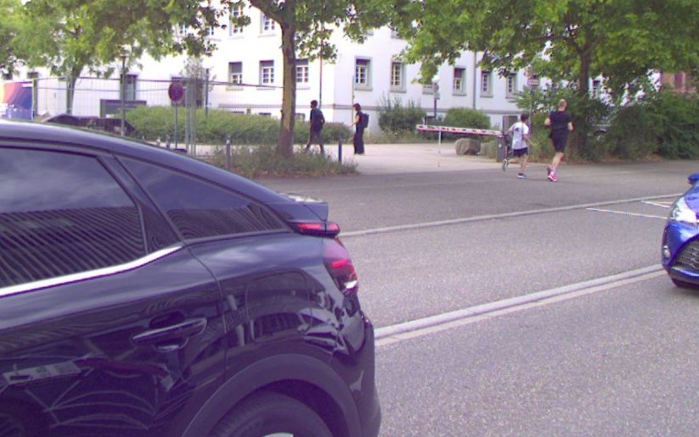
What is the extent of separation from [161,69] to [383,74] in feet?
38.8

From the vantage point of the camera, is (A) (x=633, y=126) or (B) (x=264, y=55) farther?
(B) (x=264, y=55)

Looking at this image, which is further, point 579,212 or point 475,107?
point 475,107

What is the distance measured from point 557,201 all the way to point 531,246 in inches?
209

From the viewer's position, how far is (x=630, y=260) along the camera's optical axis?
405 inches

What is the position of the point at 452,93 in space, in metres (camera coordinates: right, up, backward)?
(5.72, 6.96, -49.52)

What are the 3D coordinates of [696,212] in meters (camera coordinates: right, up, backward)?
(3.18, 0.09, -8.57)

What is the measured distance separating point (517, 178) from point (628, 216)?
5.95 meters

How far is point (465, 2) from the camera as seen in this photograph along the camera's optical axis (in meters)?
16.5

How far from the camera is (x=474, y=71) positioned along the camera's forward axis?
51.1 metres

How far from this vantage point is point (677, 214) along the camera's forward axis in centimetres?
868

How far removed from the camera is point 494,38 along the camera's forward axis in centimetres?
2872

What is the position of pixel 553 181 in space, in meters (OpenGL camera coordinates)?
(4.45, 0.84, -19.90)

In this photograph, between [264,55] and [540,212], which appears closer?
[540,212]

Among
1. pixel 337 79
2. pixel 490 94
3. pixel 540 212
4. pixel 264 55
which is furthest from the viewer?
pixel 490 94

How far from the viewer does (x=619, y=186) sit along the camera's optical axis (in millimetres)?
19415

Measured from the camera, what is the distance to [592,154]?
1132 inches

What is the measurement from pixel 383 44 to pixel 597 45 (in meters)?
12.9

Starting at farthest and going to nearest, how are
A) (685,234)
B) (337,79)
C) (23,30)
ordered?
(337,79) > (23,30) > (685,234)

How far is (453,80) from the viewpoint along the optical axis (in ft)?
162

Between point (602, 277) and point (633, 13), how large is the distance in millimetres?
17690

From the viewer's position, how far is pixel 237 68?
46509 mm

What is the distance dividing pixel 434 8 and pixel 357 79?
2777 centimetres
